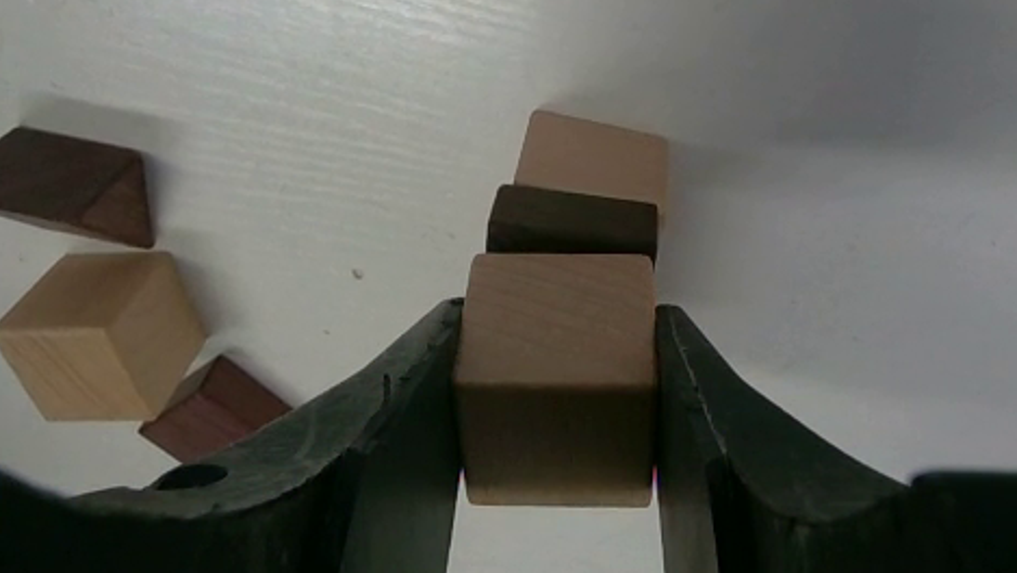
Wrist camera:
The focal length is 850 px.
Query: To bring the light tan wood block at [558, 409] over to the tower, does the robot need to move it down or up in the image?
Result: up
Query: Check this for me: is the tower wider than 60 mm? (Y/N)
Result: N
